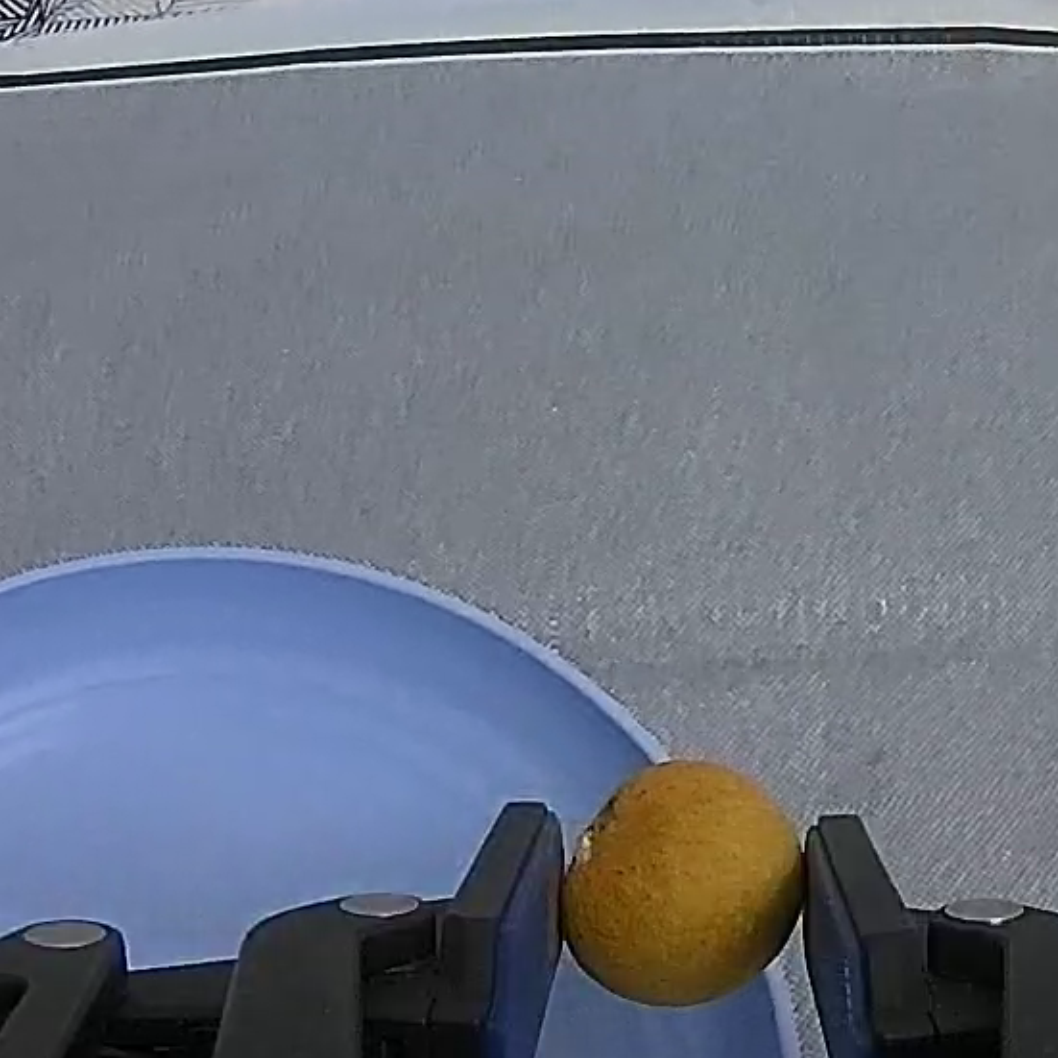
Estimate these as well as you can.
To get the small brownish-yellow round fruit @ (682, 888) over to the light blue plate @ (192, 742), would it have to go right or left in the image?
left
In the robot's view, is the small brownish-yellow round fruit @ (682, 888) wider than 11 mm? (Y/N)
Y
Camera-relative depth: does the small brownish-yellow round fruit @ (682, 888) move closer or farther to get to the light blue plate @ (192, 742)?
farther
